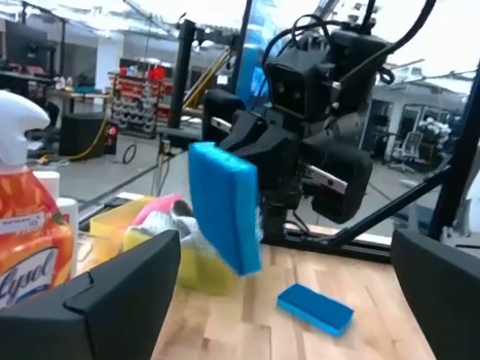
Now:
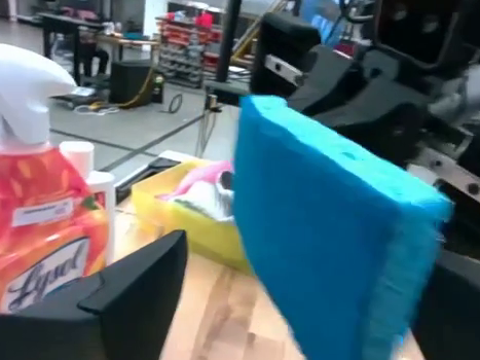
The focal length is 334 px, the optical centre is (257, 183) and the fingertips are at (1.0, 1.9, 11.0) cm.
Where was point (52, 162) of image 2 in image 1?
[28, 181]
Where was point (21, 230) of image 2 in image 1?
out of view
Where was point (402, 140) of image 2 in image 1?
[288, 160]
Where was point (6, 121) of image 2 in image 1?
out of view
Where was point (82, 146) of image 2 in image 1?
[49, 174]
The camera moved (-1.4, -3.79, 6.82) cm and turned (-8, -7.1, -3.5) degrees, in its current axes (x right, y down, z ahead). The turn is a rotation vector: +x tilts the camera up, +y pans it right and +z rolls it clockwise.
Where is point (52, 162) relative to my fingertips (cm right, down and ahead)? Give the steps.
Match in image 1: (28, 181)
Lens distortion: small
With the camera's turn undone = (28, 181) rotated by (8, 7.1, 3.5) degrees = (84, 124)
Shift in y = 124 - 162 = -38 px
Pixels from centre = 124 - 183 = -59 px
Depth = (focal length * move down - pixels from centre * move ahead) / shift = (334 * (-3.79) - (-59) * 6.82) / (-38) = (-1265.86 - (-402.38)) / (-38) = -863.48 / (-38) = 22.7 cm
Right of the camera = (x - centre x) * depth / focal length = (52 - 257) * 22.7 / 334 = -13.9 cm
Down from the camera = (y - centre y) * depth / focal length = (162 - 183) * 22.7 / 334 = -1.4 cm
Offset = (right, down, depth) - fingertips = (-13.9, -1.4, 22.7) - (1.0, 1.9, 11.0) = (-14.9, -3.3, 11.7) cm
Between the fingers? no
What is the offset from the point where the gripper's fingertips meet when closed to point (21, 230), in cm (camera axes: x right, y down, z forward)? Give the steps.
Match in image 1: out of view, so can't triangulate
Estimated depth ≈ 22.3 cm
Right of the camera ≈ -16.0 cm
Down from the camera ≈ 3.2 cm
Offset = (right, down, depth) - fingertips = (-16.0, 3.2, 22.3) - (1.0, 1.9, 11.0) = (-17.0, 1.3, 11.3) cm
Between the fingers? no
